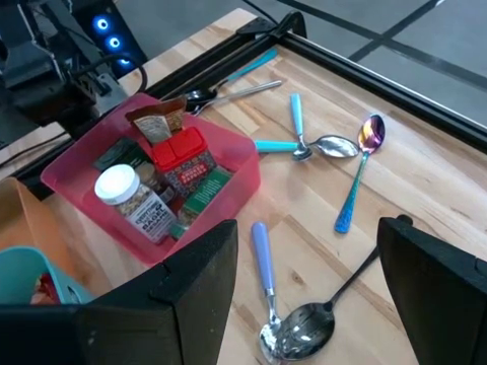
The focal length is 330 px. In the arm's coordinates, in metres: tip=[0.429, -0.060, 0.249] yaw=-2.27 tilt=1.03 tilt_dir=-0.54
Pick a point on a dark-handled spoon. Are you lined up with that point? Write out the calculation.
Dark-handled spoon: at (303, 335)
Spot straight below the gripper: (360, 360)
Gap right in the picture ≈ -0.049 m
Gap up in the picture ≈ 0.021 m
Picture right, in the arm's axes = (cos(yaw), sin(yaw)) = (cos(-2.27), sin(-2.27)) = (-0.644, -0.765)
Picture up, in the arm's axes = (-sin(yaw), cos(yaw)) = (0.765, -0.644)
Move = gap right * picture right + gap up * picture up = -0.049 * (-0.644, -0.765) + 0.021 * (0.765, -0.644) = (0.048, 0.024) m
Target = tip + move = (0.429, -0.060) + (0.048, 0.024) = (0.477, -0.036) m
Length of the move = sqrt(0.048^2 + 0.024^2) = 0.054 m
Lined up (within 0.02 m)? 0.054 >= 0.02, so no
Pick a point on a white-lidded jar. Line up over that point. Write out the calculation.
White-lidded jar: at (121, 192)
Spot straight below the gripper: (360, 360)
Gap right in the picture ≈ -0.215 m
Gap up in the picture ≈ 0.142 m
Picture right, in the arm's axes = (cos(yaw), sin(yaw)) = (cos(-2.27), sin(-2.27)) = (-0.644, -0.765)
Picture up, in the arm's axes = (-sin(yaw), cos(yaw)) = (0.765, -0.644)
Move = gap right * picture right + gap up * picture up = -0.215 * (-0.644, -0.765) + 0.142 * (0.765, -0.644) = (0.247, 0.073) m
Target = tip + move = (0.429, -0.060) + (0.247, 0.073) = (0.676, 0.013) m
Length of the move = sqrt(0.247^2 + 0.073^2) = 0.258 m
Lined up already (within 0.02 m)? 0.258 >= 0.02, so no
